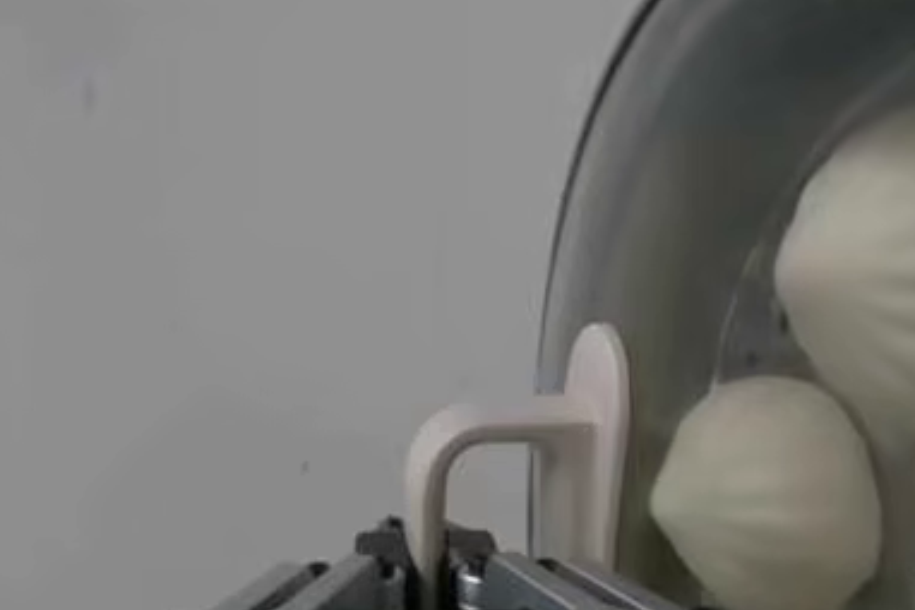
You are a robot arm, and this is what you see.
- Set the gripper width for the small round cream-white steamed baozi @ x=764, y=498: how wide is it (cm)?
- 6.4 centimetres
- How far away does the small round cream-white steamed baozi @ x=764, y=498 sit from the point where this was shot (cm)?
- 23.3 centimetres
